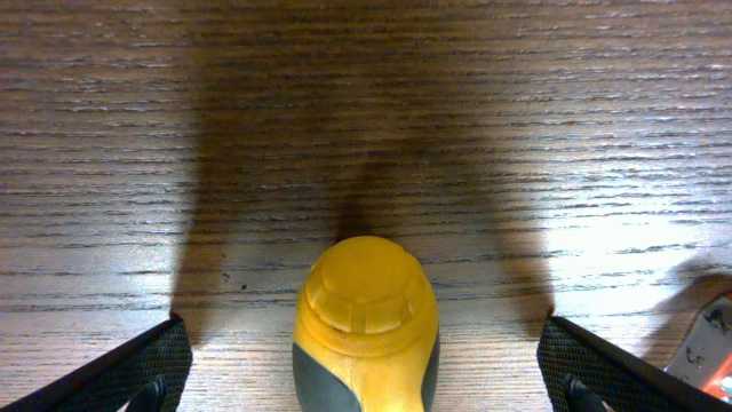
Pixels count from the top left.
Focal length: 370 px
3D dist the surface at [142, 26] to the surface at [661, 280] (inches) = 4.8
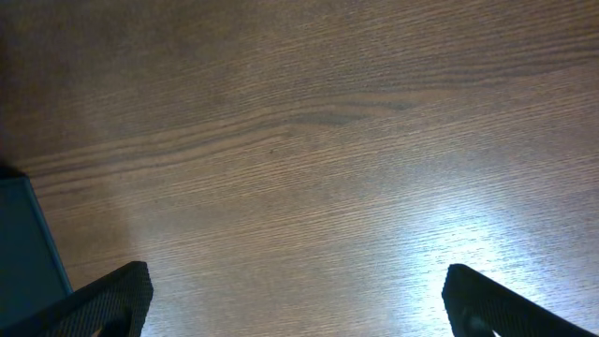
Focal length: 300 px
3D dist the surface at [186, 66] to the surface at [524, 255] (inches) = 12.9
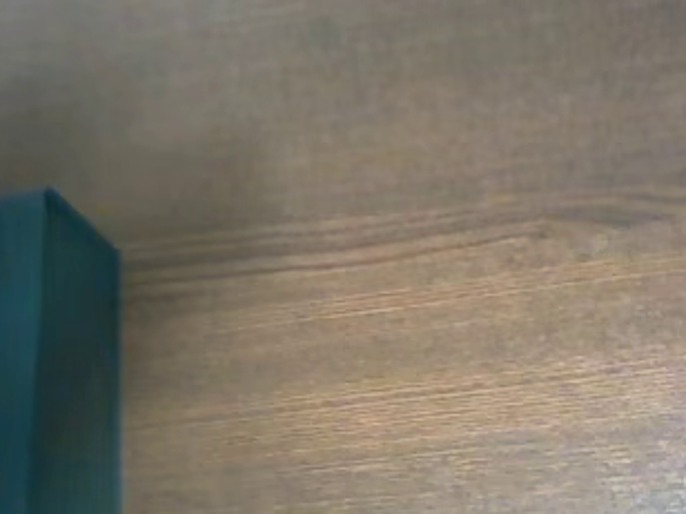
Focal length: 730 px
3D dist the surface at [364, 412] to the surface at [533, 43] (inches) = 9.2
